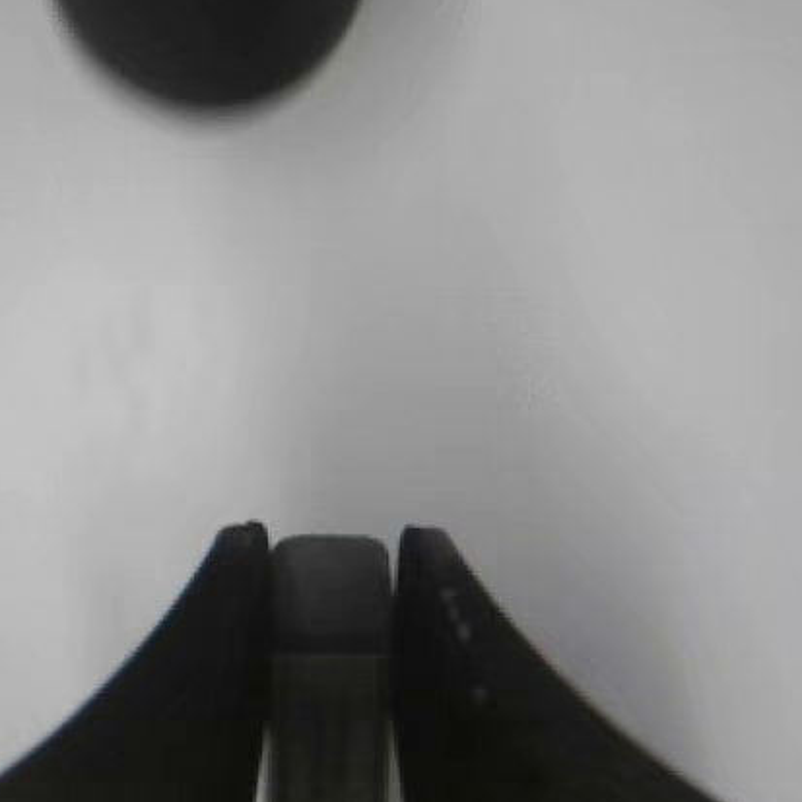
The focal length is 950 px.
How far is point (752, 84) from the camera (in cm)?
22.9
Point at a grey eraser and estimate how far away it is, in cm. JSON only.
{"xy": [331, 622], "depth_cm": 10.8}
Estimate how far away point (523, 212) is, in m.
0.224
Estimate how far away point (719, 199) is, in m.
0.227
